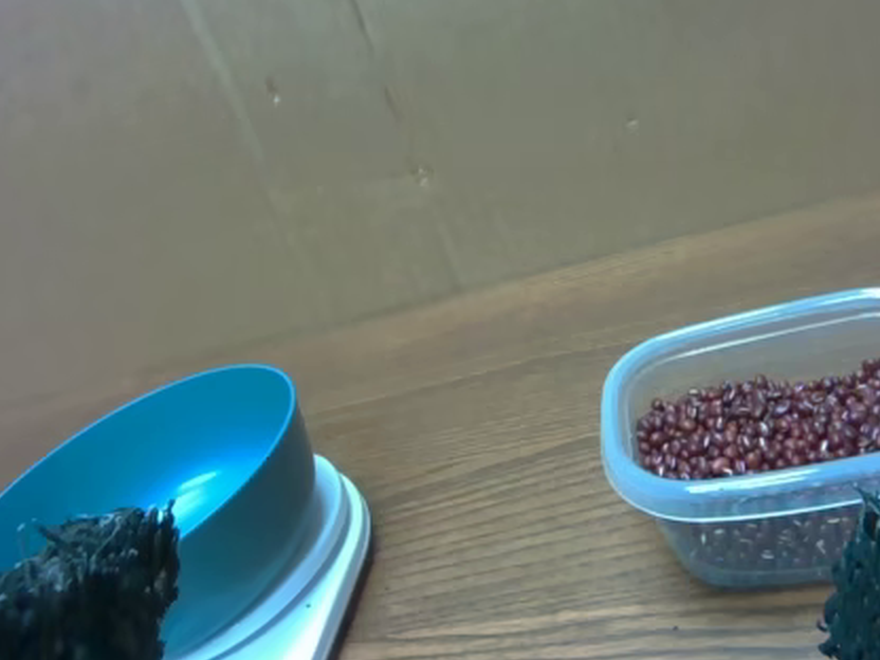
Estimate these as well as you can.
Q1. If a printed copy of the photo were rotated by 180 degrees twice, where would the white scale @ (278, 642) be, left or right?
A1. left

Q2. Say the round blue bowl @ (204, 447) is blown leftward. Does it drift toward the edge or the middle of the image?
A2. the edge

